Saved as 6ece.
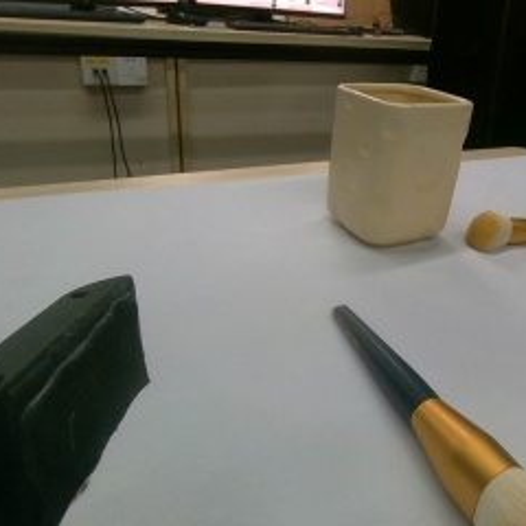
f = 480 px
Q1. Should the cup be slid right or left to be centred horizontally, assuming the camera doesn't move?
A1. left

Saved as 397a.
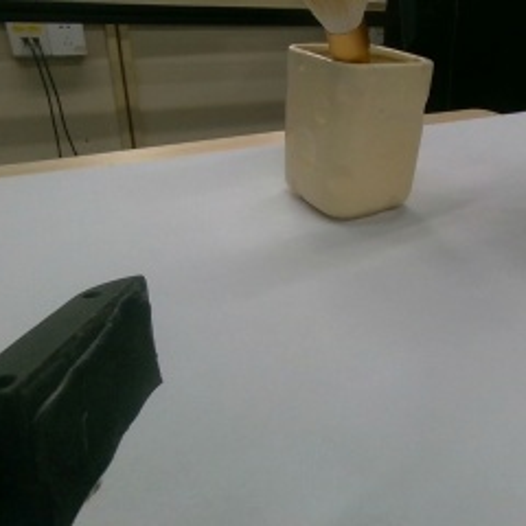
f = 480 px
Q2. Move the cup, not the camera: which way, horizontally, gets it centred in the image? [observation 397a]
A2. left

